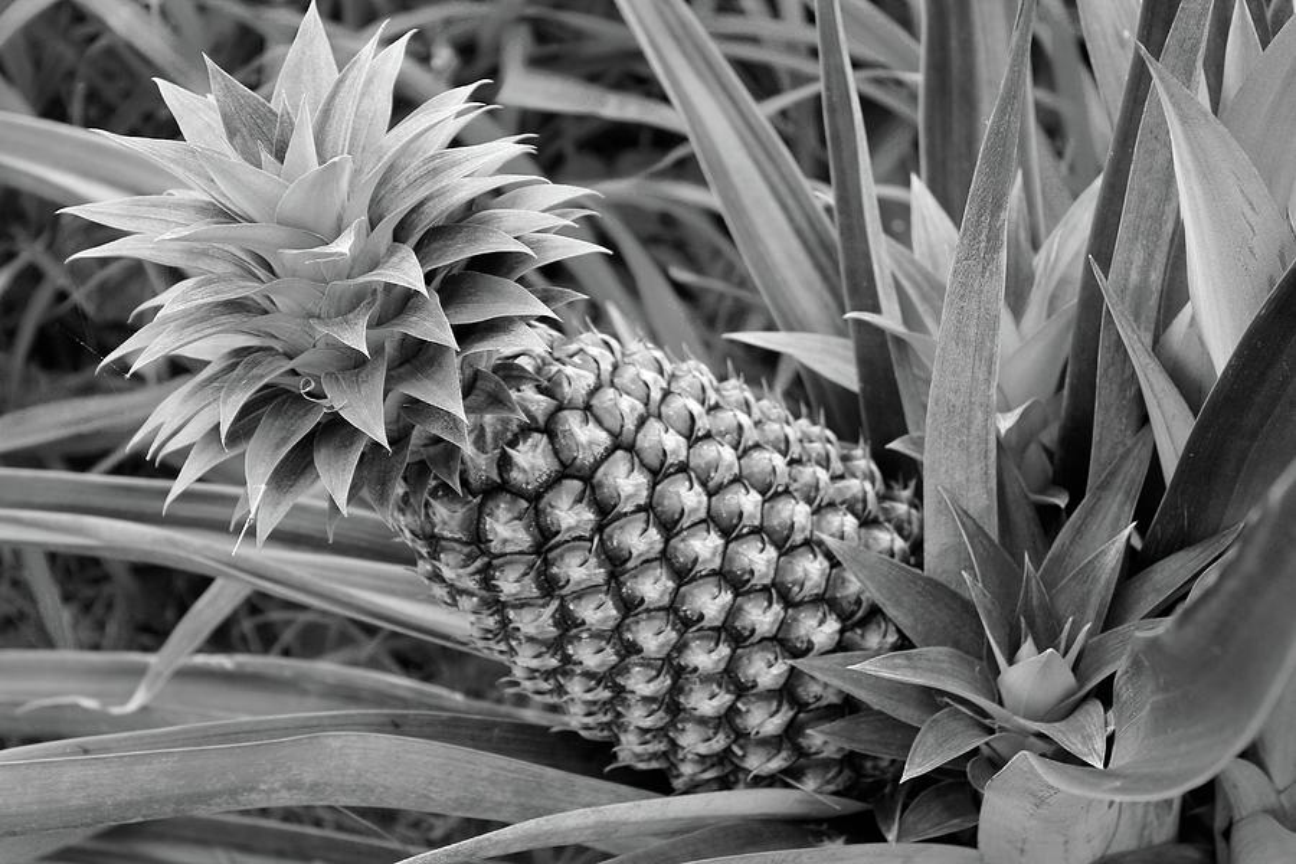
how far away is the pineapple at (660, 558) from the camera in this shot
A. 10 inches
B. 21 inches
C. 5 inches
B. 21 inches

From where this photo was taken, how far away is point (300, 448)?
A. 68 inches
B. 20 inches
C. 37 inches
B. 20 inches

Distance from camera to the sunlit leaf at (912, 599): does it exceed 10 inches?
A. No
B. Yes
B. Yes

Depth to point (988, 579), please.
A. 12 inches
B. 36 inches
C. 21 inches
D. 7 inches
C. 21 inches

Is point (20, 134) nearer to the camera than point (202, 314), or the other way round?
A. point (20, 134)
B. point (202, 314)
B. point (202, 314)

I want to know how far the pineapple at (660, 558) is from the sunlit leaf at (912, 599). (in inches) Round it.
3 inches.

